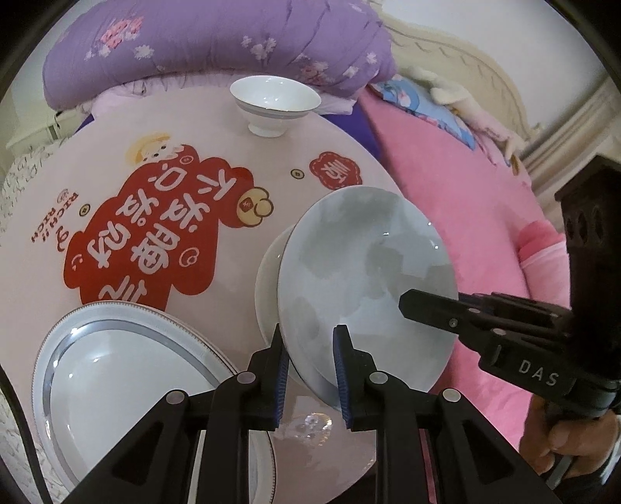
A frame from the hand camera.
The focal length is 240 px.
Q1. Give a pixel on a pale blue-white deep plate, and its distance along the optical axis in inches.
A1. (365, 279), 5.9 inches

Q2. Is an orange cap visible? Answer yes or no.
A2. No

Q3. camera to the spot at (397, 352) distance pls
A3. 5.4 inches

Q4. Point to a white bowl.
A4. (276, 101)

